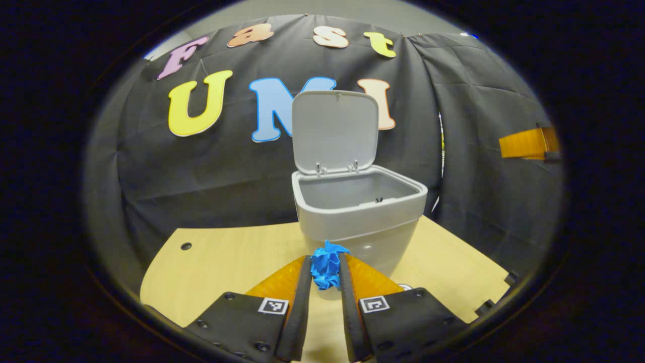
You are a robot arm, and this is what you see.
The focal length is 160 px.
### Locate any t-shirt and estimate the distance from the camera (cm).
I don't see the t-shirt anywhere in the frame.

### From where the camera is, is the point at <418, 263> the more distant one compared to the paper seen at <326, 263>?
yep

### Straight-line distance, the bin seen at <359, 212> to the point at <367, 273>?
approx 10.3 centimetres

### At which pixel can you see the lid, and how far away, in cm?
<335, 130>, 35.6 centimetres

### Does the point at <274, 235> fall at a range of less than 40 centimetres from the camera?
nope

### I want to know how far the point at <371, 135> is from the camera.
I'd say 37.7 centimetres.

